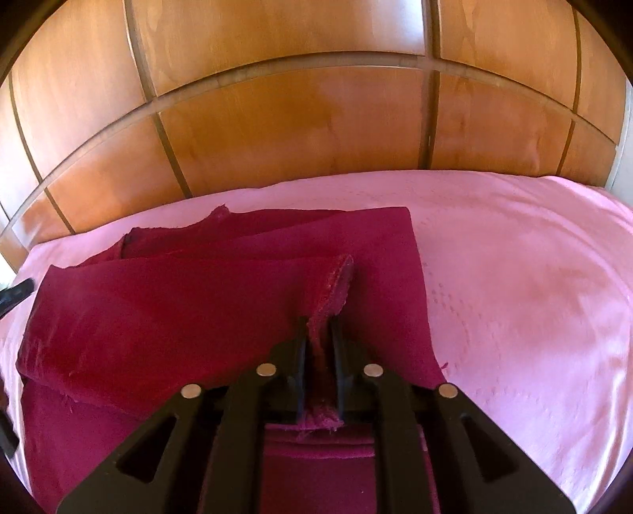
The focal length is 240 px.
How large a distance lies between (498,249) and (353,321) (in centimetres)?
16.4

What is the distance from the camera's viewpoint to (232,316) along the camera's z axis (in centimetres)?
12.1

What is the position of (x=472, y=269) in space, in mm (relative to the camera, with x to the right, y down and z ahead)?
(124, 3, 163)

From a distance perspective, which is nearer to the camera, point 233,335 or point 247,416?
point 247,416

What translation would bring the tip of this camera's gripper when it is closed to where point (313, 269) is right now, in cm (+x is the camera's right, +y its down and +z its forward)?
(-0.2, -3.4, 0.2)

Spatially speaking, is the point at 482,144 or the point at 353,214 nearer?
the point at 353,214

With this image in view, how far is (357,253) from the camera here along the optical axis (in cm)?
14.4

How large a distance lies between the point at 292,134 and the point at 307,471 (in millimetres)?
348

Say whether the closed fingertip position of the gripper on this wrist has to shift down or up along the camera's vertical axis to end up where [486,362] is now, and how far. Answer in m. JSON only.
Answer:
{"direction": "down", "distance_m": 0.020}

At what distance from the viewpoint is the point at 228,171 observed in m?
0.33

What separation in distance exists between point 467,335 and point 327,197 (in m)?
0.20

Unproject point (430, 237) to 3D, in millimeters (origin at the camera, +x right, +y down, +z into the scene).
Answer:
(100, -25, 196)

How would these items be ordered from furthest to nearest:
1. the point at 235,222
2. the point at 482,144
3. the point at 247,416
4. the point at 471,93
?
the point at 482,144 → the point at 471,93 → the point at 235,222 → the point at 247,416

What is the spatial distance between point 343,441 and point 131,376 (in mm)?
115

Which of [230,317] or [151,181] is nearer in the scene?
[230,317]

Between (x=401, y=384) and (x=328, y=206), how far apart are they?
20.6 cm

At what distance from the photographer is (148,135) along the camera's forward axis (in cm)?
26.1

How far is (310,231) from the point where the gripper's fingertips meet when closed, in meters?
0.07

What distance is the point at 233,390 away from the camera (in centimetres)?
6.4

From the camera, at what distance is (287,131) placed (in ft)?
0.96

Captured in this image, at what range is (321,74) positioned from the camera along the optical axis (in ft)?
0.77

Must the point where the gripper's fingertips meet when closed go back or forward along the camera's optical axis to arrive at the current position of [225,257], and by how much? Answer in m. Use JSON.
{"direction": "forward", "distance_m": 0.023}

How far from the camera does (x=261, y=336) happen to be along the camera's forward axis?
0.369 ft

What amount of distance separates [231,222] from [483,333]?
0.690ft

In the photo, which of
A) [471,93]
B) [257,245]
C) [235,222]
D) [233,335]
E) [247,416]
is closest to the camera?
[247,416]

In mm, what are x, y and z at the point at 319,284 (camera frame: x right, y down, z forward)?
(2, 10, 124)

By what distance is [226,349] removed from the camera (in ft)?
0.36
